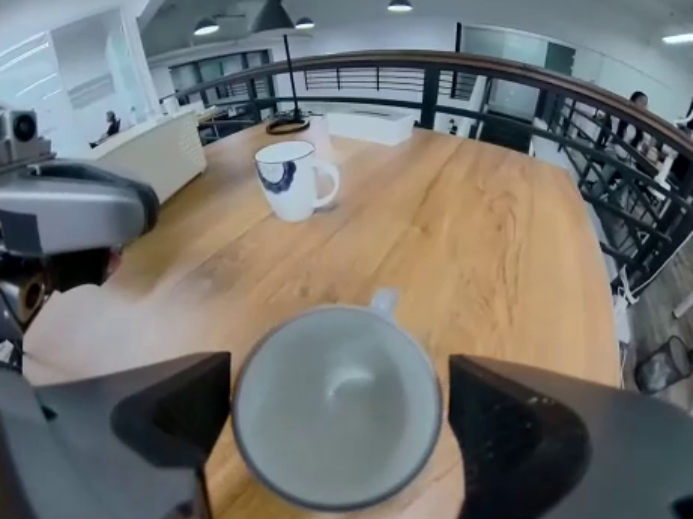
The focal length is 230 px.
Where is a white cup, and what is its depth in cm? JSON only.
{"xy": [287, 167], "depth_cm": 24.3}
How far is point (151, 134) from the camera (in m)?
0.31
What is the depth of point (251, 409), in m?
0.06
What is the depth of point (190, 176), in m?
0.43
